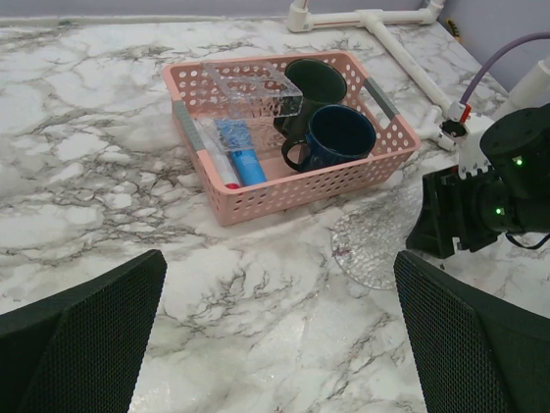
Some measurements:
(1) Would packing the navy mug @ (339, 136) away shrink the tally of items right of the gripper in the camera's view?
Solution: yes
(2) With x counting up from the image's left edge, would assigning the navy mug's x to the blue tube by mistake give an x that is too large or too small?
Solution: too large
